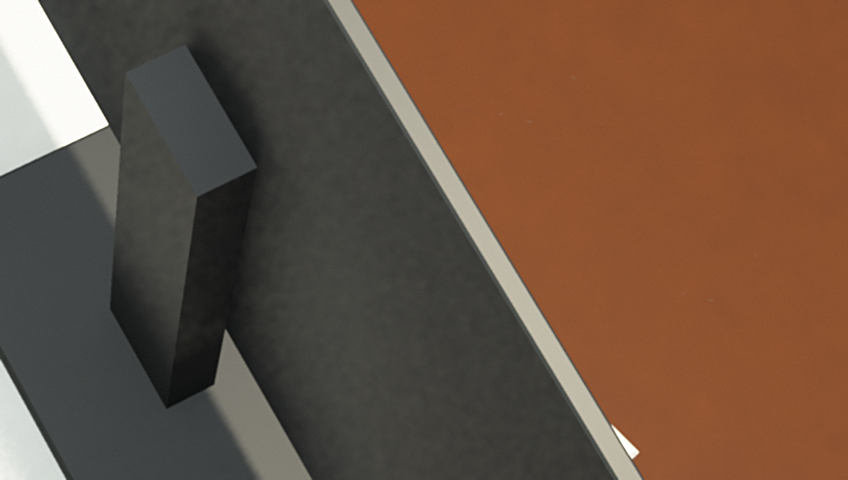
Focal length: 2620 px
The spot at pixel [29, 244] or the spot at pixel [461, 162], which one's closer? Answer: The spot at pixel [29, 244]
Given 60 centimetres, is the spot at pixel [115, 89] nearer the camera than that? Reply YES or NO. Answer: NO
The spot at pixel [304, 185] is how far from the camera? Answer: 91.3 centimetres
whats closer to the camera the spot at pixel [115, 127] or the spot at pixel [213, 96] Answer: The spot at pixel [213, 96]
the depth at the spot at pixel [706, 284]? Answer: 226.3 centimetres
Compute the norm of the vector from the spot at pixel [706, 284] to the spot at pixel [213, 96]. Answer: 134.3 centimetres
